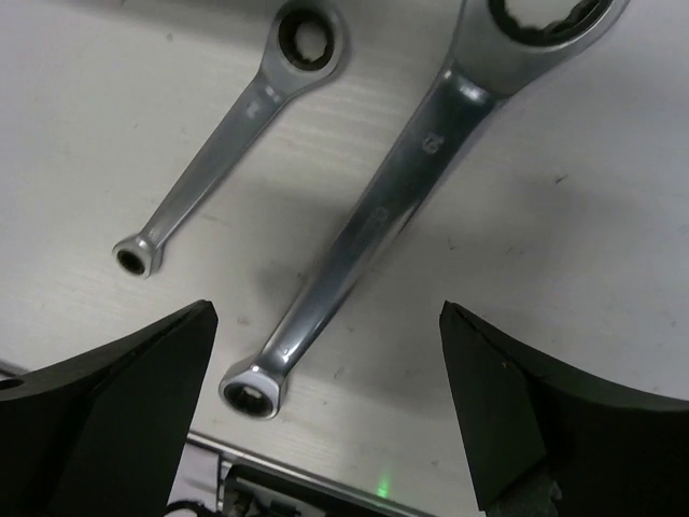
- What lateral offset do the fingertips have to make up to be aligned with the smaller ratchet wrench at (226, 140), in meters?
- 0.034 m to the left or so.
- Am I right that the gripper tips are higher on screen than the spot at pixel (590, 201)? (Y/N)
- N.
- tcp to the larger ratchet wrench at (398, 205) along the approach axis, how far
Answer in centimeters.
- Around 2.2 cm to go.
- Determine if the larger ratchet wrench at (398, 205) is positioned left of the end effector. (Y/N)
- N
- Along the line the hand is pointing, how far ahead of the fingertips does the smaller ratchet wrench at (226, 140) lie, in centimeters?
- 4.1 cm along the approach axis.
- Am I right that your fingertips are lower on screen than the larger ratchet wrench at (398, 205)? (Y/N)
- Y.
